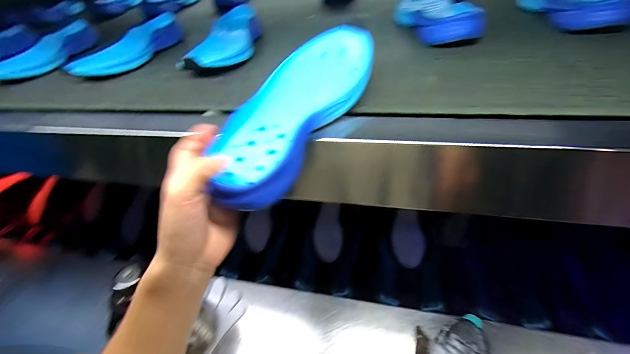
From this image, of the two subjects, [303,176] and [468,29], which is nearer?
[468,29]

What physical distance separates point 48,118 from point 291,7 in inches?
20.90

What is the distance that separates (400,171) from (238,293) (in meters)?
0.488

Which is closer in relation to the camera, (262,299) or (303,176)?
(262,299)

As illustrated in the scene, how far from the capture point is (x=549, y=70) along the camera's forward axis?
13.41 inches

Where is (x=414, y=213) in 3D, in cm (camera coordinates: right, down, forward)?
(24.4, 8.9, 68.5)

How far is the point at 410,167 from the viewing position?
2.354 feet

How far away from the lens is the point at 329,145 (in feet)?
2.307

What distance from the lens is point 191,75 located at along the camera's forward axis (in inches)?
18.08

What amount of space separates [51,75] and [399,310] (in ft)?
2.675

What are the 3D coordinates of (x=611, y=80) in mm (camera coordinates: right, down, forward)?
(322, -104, 303)

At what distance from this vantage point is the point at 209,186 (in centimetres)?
21.7

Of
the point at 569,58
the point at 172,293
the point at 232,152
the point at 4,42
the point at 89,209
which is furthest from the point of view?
the point at 89,209

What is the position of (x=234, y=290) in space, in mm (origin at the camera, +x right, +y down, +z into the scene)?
(-176, 248, 611)

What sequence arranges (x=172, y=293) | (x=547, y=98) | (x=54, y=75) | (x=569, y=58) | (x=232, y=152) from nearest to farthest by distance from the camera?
(x=172, y=293) → (x=232, y=152) → (x=547, y=98) → (x=569, y=58) → (x=54, y=75)

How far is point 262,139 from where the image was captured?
10.56 inches

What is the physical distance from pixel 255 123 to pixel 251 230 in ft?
1.719

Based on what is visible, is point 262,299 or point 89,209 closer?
point 262,299

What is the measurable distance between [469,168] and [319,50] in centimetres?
34.2

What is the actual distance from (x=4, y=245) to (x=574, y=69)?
1381 millimetres

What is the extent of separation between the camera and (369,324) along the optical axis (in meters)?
0.543

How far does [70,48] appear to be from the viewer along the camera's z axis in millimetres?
604

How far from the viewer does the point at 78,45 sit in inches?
24.92
